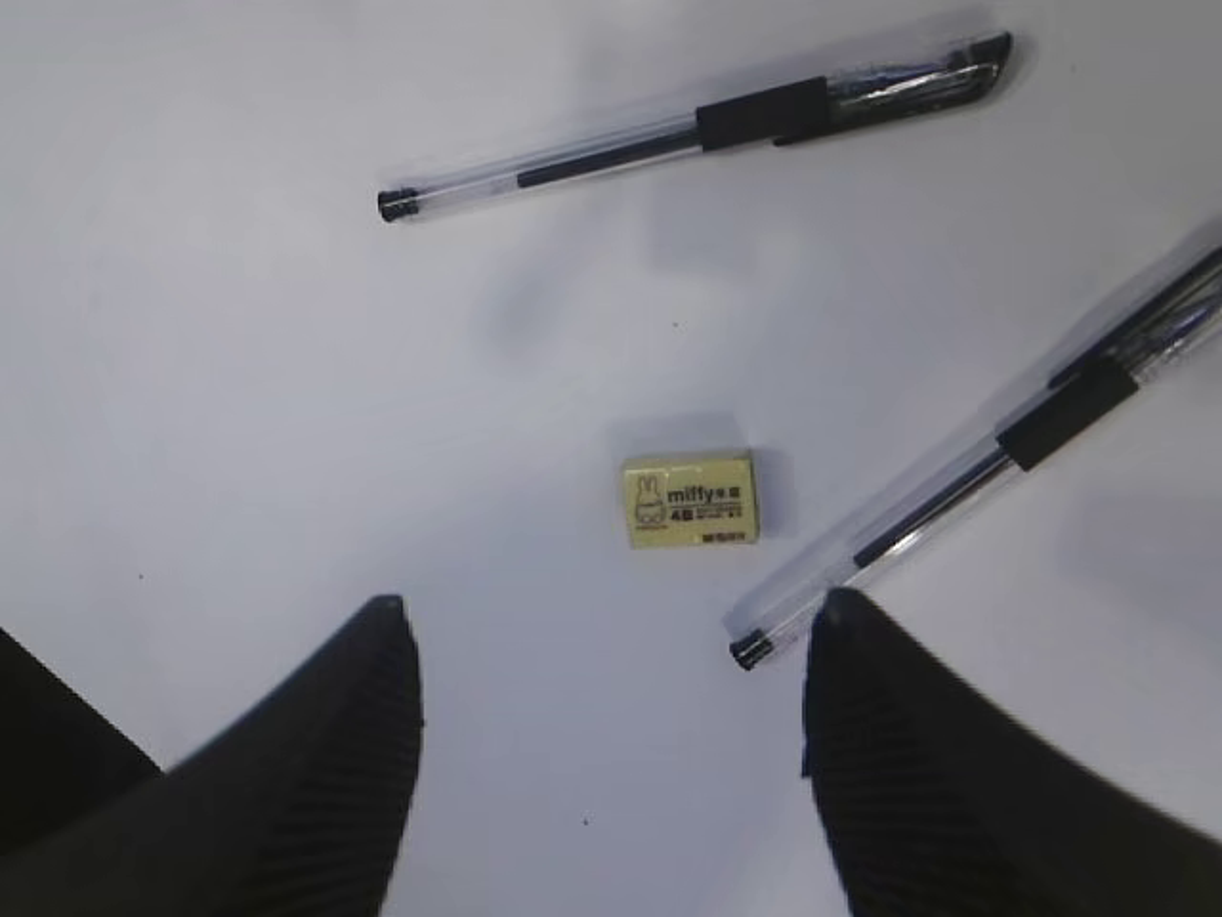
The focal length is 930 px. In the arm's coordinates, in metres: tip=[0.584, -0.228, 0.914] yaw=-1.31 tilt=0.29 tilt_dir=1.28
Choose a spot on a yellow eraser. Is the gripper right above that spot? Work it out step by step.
Yellow eraser: at (690, 501)
Spot straight below the gripper: (715, 394)
Gap right in the picture ~ -0.004 m
Gap up in the picture ~ -0.024 m
Picture right, in the arm's axes = (cos(yaw), sin(yaw)) = (cos(-1.31), sin(-1.31)) = (0.258, -0.966)
Picture up, in the arm's axes = (-sin(yaw), cos(yaw)) = (0.966, 0.258)
Move = gap right * picture right + gap up * picture up = -0.004 * (0.258, -0.966) + (-0.024) * (0.966, 0.258) = (-0.024, -0.002) m
Target = tip + move = (0.584, -0.228) + (-0.024, -0.002) = (0.560, -0.230) m
Length of the move = sqrt((-0.024)**2 + (-0.002)**2) = 0.024 m
Lined up (within 0.02 m)? 0.024 >= 0.02, so no
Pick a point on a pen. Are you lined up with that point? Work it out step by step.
Pen: at (881, 94)
Spot straight below the gripper: (715, 394)
Gap right in the picture ~ 0.034 m
Gap up in the picture ~ 0.070 m
Picture right, in the arm's axes = (cos(yaw), sin(yaw)) = (cos(-1.31), sin(-1.31)) = (0.258, -0.966)
Picture up, in the arm's axes = (-sin(yaw), cos(yaw)) = (0.966, 0.258)
Move = gap right * picture right + gap up * picture up = 0.034 * (0.258, -0.966) + 0.070 * (0.966, 0.258) = (0.076, -0.015) m
Target = tip + move = (0.584, -0.228) + (0.076, -0.015) = (0.660, -0.243) m
Length of the move = sqrt(0.076**2 + (-0.015)**2) = 0.077 m
Lined up (within 0.02 m)? 0.077 >= 0.02, so no
